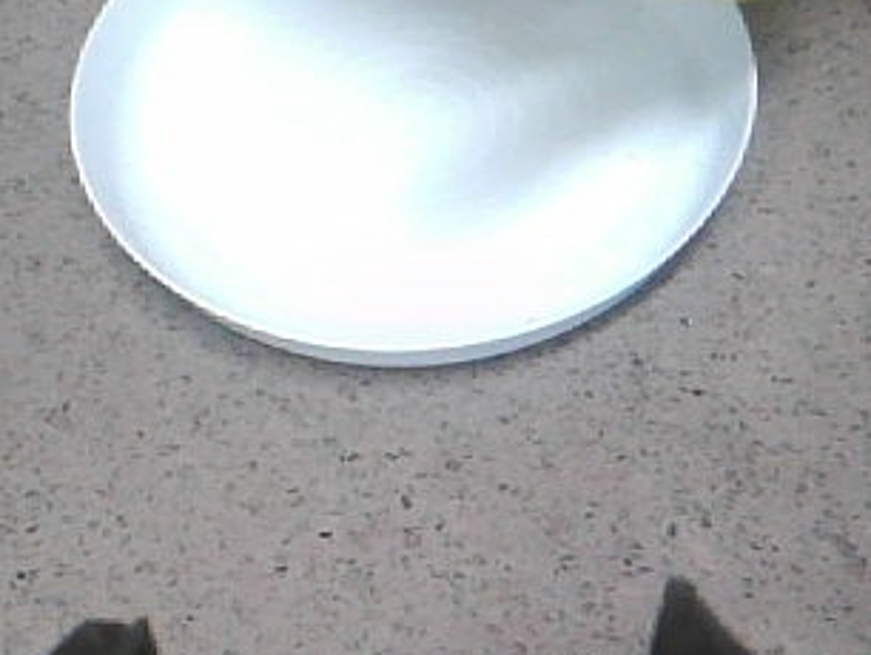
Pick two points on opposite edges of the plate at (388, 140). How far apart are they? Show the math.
Actual span ~ 17.5 cm
Edge pixels: (89, 37), (693, 234)
Apparent span = sqrt((693 - 89)**2 + (234 - 37)**2) = 635 px
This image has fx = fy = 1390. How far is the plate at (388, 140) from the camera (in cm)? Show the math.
Depth = focal length * actual span / apparent span = 1390 * 17.5 / 635 = 38.3 cm
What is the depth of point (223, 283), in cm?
35.4
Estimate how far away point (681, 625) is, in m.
0.117
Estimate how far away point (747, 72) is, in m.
0.367
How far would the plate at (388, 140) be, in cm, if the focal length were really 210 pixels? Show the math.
Depth = focal length * actual span / apparent span = 210 * 17.5 / 635 = 5.8 cm
